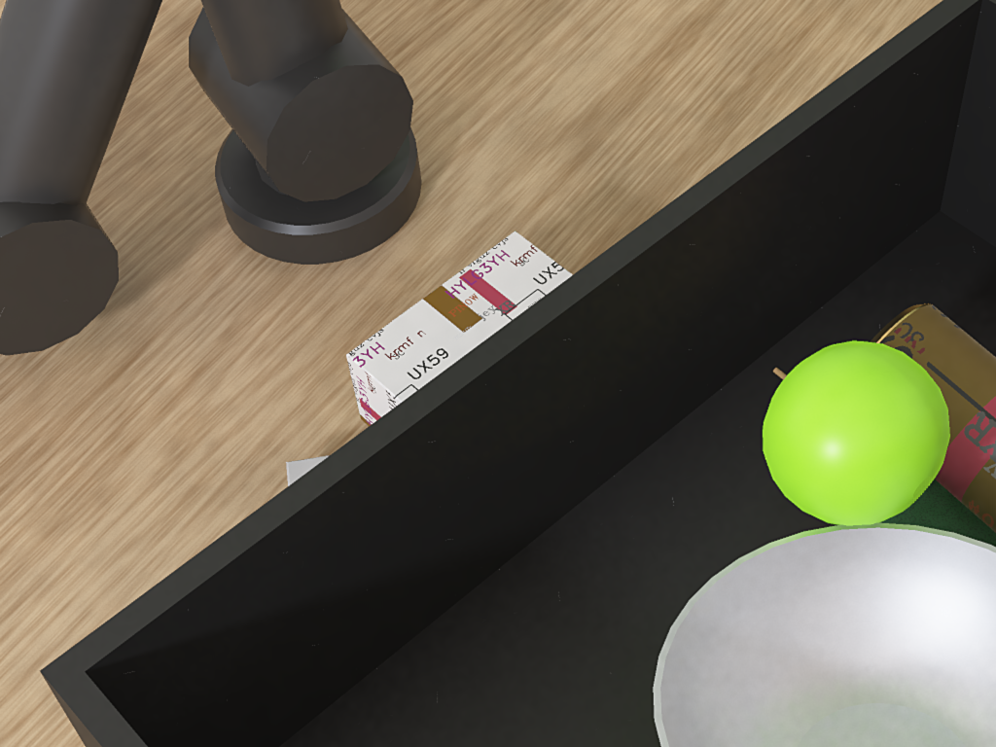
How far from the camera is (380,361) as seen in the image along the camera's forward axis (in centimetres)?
92.1

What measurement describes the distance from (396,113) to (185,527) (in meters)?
0.27

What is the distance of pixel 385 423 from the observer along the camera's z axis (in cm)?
76.3

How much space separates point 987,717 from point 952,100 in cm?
37.9

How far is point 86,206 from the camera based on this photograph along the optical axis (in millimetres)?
955

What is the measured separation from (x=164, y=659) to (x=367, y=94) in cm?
37.6

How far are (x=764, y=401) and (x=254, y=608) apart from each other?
0.34m

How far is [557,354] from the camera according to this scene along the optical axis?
0.81 metres

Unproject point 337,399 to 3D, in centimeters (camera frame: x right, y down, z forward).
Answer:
(-9.3, 1.5, 98.7)

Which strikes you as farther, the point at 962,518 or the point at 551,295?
the point at 962,518

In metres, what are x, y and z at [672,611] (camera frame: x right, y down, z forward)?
(0.090, 0.123, 0.884)

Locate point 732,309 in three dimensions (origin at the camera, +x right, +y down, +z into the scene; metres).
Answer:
(0.126, -0.034, 0.919)

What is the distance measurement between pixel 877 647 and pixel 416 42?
58.3 cm

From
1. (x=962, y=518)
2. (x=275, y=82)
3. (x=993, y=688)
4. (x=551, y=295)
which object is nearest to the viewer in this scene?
(x=993, y=688)

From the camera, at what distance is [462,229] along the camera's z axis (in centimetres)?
106.0

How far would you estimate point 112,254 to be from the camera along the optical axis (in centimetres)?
95.6

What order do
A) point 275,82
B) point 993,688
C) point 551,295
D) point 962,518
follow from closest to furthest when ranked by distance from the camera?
point 993,688
point 551,295
point 962,518
point 275,82

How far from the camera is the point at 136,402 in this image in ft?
3.27

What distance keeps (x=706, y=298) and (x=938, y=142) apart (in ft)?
0.63

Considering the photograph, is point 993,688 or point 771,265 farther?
point 771,265

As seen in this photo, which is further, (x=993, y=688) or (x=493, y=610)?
(x=493, y=610)

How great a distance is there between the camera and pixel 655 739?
84.2 centimetres

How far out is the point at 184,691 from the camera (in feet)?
2.49
